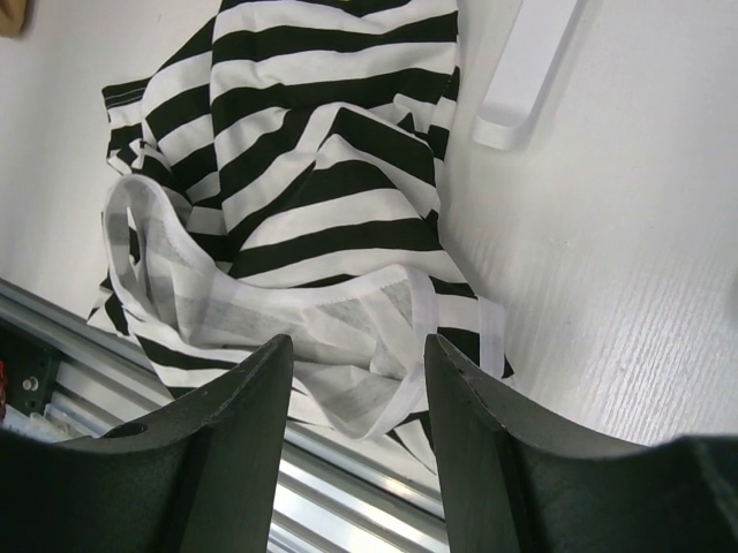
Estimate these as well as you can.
Where along the depth axis is point (631, 372), counting from the camera? A rough figure will do.
Answer:
0.25 m.
Say the depth of point (249, 157). A rough figure will do.
Answer:
0.31 m.
Which is farther out, point (127, 356) or point (438, 307)?
Answer:
Point (127, 356).
Determine whether point (381, 214) is positioned at a distance of less than 0.3 m from the camera.
Answer:
Yep.
How far is point (669, 417) from me, looking through this camera? A rough figure will do.
Answer:
0.25 m.
How far does point (492, 156) lie from the point of view of this shot? A rough figure will do.
Answer:
0.28 m.
